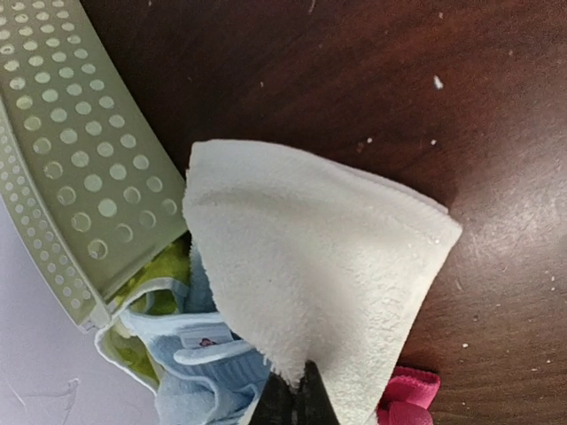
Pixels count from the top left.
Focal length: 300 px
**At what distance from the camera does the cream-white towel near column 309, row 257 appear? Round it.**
About 11 centimeters.

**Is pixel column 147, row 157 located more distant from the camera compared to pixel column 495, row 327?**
Yep

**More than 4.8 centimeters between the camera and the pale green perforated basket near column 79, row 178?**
Yep

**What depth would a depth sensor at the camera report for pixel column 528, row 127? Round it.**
Maybe 8 centimeters.

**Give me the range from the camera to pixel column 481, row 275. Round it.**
Roughly 11 centimeters from the viewpoint.

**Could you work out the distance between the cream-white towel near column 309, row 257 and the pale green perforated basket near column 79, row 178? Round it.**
It's about 11 centimeters.

